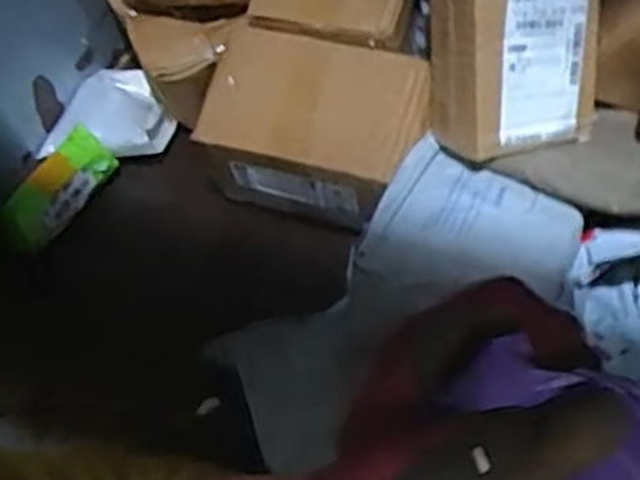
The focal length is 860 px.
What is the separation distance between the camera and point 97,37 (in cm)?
98.2

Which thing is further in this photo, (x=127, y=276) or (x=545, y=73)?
(x=127, y=276)

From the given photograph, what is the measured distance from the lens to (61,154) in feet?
2.955

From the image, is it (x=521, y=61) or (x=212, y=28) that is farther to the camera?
(x=212, y=28)

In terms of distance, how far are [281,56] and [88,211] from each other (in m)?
0.275

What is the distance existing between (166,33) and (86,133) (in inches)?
5.35

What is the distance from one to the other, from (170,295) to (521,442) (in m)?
0.655

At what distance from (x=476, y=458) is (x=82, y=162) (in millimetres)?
729

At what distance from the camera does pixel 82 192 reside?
89.3 cm

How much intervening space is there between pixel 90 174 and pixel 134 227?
7.5 centimetres

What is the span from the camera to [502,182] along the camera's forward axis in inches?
29.03

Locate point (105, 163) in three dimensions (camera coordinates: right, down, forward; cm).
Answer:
(-22.5, -8.0, 90.0)

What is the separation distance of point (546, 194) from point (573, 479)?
48.9cm

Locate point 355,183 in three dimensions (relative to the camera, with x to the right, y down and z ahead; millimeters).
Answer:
(32, -51, 774)

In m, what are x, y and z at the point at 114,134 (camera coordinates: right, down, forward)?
(-0.221, -0.114, 0.925)

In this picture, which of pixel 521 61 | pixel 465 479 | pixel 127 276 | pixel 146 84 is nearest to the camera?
pixel 465 479

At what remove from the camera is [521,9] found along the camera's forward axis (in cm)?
69.3

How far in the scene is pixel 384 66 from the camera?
779 millimetres

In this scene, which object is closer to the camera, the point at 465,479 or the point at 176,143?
the point at 465,479

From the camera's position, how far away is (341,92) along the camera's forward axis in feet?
2.562

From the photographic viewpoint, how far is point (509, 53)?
0.707m

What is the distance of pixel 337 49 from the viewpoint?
2.621 feet

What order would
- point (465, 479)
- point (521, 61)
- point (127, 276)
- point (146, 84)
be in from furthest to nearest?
point (146, 84)
point (127, 276)
point (521, 61)
point (465, 479)
